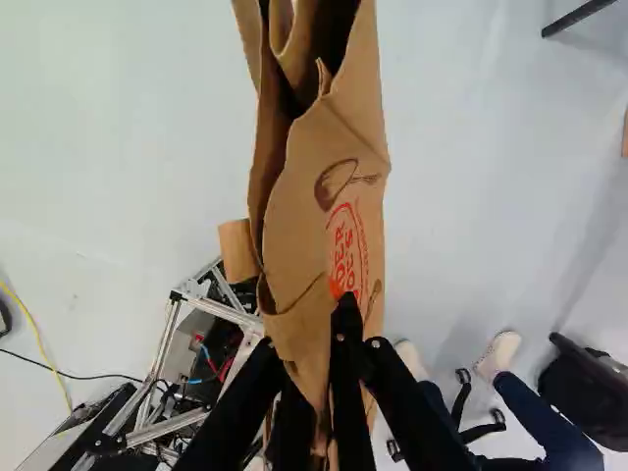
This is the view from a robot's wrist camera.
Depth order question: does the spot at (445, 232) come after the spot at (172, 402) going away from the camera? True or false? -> True.
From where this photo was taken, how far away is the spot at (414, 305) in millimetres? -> 1118
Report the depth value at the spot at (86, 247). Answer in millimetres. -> 1033
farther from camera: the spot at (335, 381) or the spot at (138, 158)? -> spot at (138, 158)
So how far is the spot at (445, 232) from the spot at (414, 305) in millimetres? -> 374
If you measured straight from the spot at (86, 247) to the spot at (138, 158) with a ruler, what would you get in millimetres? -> 494
